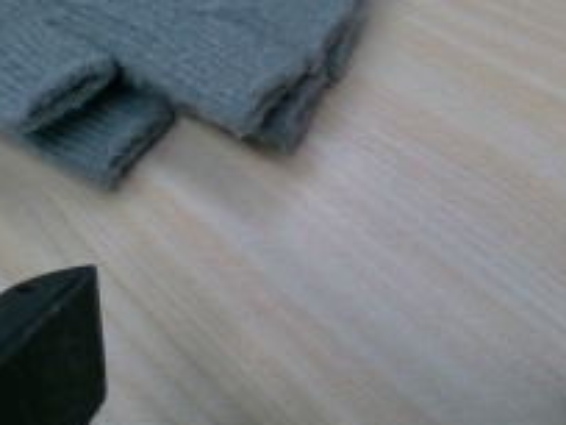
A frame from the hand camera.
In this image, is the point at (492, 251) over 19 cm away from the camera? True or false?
false
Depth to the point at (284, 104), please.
Around 14.7 cm.
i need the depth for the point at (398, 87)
The depth is 15.4 cm.
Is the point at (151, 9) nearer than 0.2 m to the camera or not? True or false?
true
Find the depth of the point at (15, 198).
Maybe 15.3 cm.
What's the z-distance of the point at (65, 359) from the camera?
Approximately 7.5 cm.
